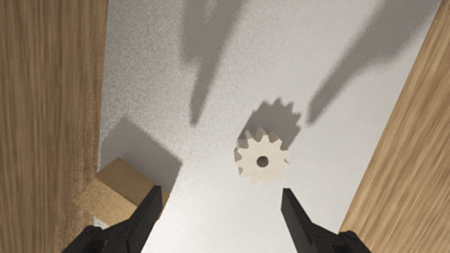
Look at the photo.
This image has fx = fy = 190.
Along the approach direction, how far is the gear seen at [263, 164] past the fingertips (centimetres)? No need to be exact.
Roughly 3 cm.
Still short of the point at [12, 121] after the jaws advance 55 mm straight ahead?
no
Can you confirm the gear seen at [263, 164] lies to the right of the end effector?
yes
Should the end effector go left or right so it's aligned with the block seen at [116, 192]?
For the block seen at [116, 192], it's left.
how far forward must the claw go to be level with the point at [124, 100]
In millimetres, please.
Roughly 45 mm.
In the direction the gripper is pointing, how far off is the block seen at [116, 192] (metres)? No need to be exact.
I'd say 0.01 m.
